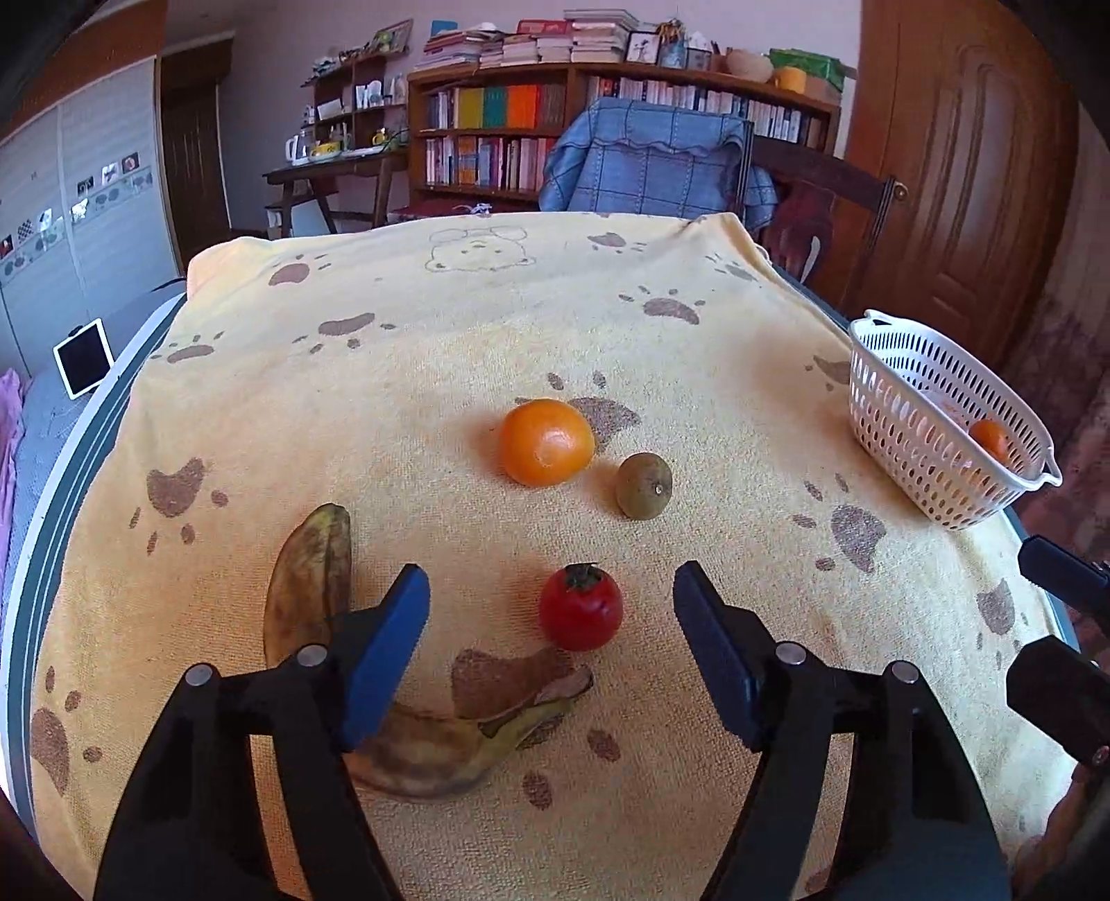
Prompt: If the brown-spotted banana were knocked directly away from the small red tomato located at (581, 610), would it slide toward the left or right edge of the picture?
Response: left

Prompt: If a detector's box for the kiwi landed squarely on the brown-spotted banana, is the box displaced to the right or left of where it belongs?
Response: left

